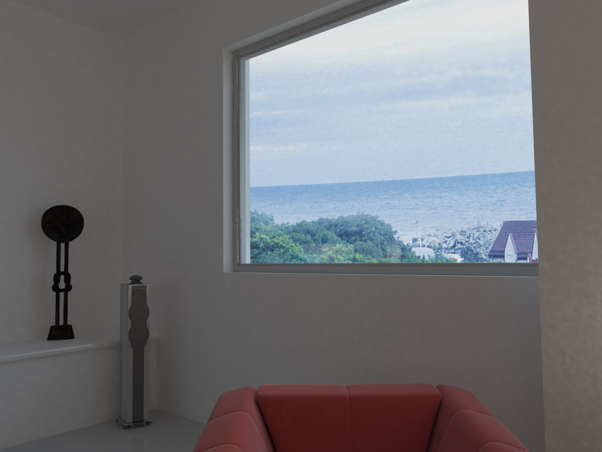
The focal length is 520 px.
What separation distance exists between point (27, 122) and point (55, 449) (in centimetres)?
266

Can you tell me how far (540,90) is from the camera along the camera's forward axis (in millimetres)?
2409

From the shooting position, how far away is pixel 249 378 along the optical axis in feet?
12.6

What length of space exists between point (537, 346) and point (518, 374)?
0.58 feet

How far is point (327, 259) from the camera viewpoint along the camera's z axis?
141 inches

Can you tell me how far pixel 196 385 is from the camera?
4.25m

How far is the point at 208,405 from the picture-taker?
4136mm

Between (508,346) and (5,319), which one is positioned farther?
(5,319)

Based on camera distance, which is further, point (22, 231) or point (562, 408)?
point (22, 231)

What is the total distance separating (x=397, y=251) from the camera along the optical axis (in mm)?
3234

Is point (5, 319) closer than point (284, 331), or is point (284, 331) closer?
point (284, 331)

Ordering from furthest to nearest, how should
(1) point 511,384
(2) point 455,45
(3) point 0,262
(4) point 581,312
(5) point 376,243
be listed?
(3) point 0,262, (5) point 376,243, (2) point 455,45, (1) point 511,384, (4) point 581,312

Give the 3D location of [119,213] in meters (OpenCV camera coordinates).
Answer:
(-1.77, -0.12, 5.08)

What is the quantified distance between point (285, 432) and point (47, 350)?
253 cm

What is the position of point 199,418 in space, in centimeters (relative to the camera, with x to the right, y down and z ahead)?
(-82, 155, 421)

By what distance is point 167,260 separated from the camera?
15.0 feet

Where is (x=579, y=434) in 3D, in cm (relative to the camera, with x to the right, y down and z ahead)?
(120, 90, 225)

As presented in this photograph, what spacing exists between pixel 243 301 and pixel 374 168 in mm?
1426

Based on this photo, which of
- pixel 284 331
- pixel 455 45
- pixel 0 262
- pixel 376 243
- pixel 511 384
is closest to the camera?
pixel 511 384

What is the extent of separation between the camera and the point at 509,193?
280 centimetres

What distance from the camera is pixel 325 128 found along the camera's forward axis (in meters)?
3.64

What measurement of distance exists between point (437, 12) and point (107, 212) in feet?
11.3

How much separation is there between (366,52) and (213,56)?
1445 millimetres
